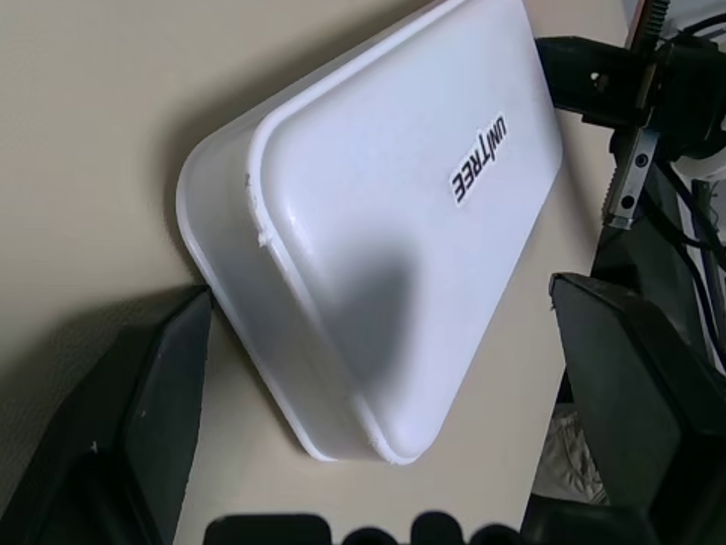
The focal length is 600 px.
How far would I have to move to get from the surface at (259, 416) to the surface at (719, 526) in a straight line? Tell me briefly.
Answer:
Roughly 0.091 m in a straight line.
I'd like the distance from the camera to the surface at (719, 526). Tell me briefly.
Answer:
It's 0.075 m away.
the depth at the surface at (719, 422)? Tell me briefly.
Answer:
Roughly 0.075 m from the viewpoint.
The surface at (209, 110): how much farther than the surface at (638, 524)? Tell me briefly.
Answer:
The surface at (209, 110) sits 0.065 m further back.
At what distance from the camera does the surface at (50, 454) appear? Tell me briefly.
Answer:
The surface at (50, 454) sits about 0.074 m away.
